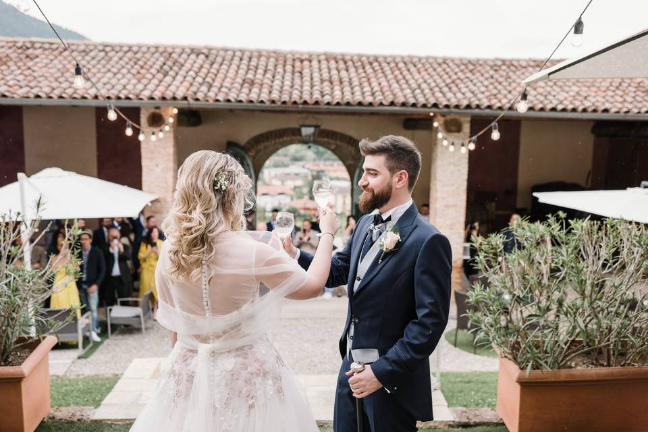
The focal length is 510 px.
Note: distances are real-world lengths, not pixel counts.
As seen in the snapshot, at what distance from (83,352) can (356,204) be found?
7282mm

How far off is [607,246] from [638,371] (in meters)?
0.78

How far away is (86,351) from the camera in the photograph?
6.69 metres

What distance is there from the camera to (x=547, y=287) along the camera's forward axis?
330cm

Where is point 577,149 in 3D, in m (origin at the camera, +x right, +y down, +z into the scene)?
(6.54, -1.71, 13.13)

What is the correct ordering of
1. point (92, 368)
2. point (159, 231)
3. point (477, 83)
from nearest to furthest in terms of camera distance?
1. point (92, 368)
2. point (159, 231)
3. point (477, 83)

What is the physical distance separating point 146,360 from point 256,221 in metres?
8.57

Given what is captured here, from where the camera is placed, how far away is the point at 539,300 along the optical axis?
10.9 feet

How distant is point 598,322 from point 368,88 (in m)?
7.39

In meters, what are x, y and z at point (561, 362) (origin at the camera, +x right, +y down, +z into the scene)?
(1.52, 0.93, 3.25)

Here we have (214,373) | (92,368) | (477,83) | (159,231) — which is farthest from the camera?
(477,83)

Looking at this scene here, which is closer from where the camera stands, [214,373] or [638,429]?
[214,373]

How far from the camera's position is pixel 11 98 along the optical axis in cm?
880

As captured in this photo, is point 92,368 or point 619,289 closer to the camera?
point 619,289

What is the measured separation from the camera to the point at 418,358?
204 centimetres

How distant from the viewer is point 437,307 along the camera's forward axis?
2.04 m

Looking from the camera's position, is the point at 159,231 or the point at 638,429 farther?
the point at 159,231

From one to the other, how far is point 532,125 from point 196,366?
1265cm

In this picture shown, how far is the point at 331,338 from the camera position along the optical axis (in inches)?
286

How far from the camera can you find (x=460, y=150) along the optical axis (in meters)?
9.56

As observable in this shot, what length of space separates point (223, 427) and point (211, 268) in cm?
71

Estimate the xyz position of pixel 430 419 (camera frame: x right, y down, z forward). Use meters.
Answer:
(0.47, 0.90, 2.25)

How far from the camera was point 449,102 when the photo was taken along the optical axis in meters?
9.18
